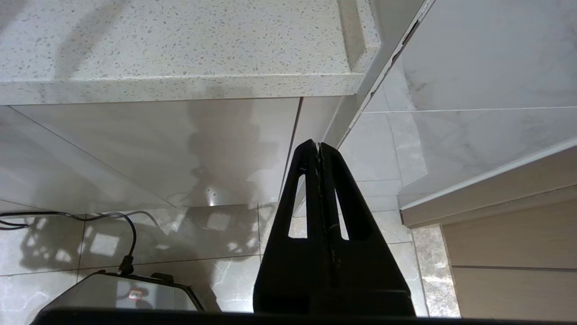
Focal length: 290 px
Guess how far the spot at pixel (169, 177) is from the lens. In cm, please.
67.4 cm

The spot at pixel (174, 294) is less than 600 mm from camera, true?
no

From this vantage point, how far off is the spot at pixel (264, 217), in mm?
1099 mm

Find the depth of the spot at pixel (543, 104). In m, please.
0.386 m

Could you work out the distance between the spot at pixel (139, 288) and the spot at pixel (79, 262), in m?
0.388 m

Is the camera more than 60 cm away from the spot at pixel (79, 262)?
yes

